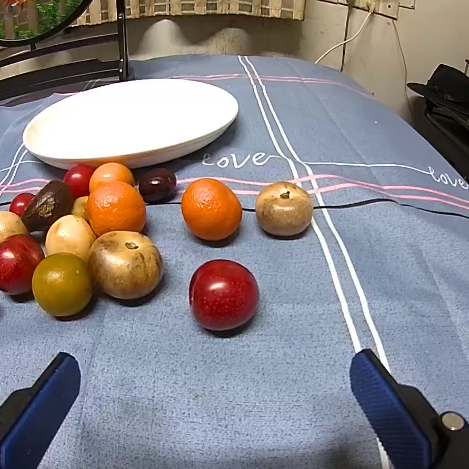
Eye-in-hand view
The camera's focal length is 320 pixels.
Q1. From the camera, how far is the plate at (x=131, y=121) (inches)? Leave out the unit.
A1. 14.6

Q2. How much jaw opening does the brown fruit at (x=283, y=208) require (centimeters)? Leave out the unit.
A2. 4.1

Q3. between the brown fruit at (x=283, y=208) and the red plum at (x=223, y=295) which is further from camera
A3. brown fruit

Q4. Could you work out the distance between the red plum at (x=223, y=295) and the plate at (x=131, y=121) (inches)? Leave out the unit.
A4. 12.1

